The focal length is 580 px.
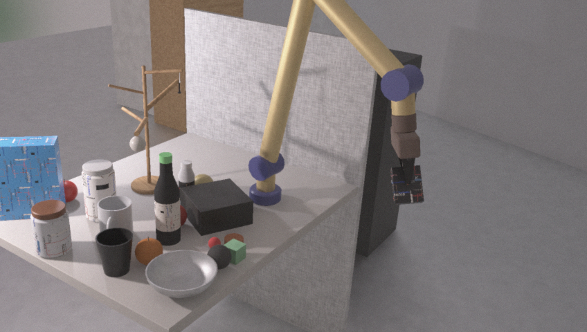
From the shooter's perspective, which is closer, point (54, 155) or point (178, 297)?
point (178, 297)

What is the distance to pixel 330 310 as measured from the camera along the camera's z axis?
78.84 inches

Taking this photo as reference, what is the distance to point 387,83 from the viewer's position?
50.40 inches

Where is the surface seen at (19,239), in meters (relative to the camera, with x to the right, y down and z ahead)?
(-0.664, 0.179, 1.395)

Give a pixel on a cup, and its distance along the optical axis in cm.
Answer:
[115,254], 124.7 cm

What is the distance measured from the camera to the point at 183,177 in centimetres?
155.5

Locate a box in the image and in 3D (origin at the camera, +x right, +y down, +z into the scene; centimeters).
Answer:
(217, 206), at (-19.4, 10.3, 146.1)

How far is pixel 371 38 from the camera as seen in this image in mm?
1294

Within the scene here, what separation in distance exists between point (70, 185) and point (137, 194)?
0.180 metres

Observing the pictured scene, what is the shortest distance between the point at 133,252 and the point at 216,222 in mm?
216

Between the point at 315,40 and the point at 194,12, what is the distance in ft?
1.542

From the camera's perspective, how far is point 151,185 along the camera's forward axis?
1.670m

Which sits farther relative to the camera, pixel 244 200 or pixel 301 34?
pixel 244 200

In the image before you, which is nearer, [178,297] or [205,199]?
[178,297]

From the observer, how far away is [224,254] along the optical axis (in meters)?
1.306

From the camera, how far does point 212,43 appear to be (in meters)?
1.906

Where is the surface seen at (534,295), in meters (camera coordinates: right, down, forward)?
(0.996, 0.537, 2.382)

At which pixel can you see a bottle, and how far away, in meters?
[167,203], 1.361 meters

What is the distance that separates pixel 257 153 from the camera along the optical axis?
1.954m

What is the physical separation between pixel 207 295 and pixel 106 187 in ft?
1.385
